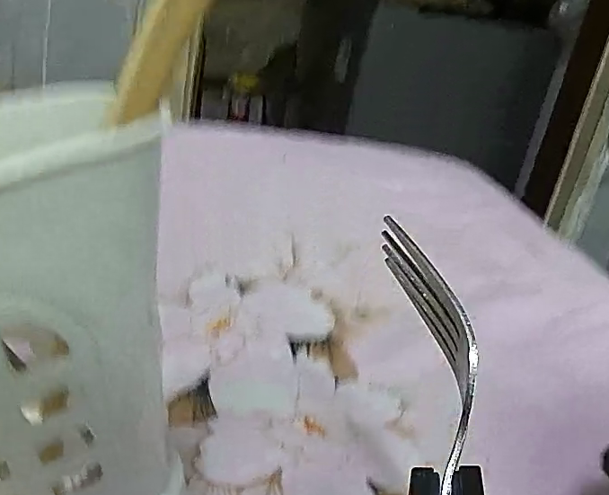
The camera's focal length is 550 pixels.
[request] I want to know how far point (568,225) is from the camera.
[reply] 94.8 cm
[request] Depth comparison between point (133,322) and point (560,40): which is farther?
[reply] Point (560,40)
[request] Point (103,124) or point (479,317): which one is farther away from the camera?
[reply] Point (479,317)
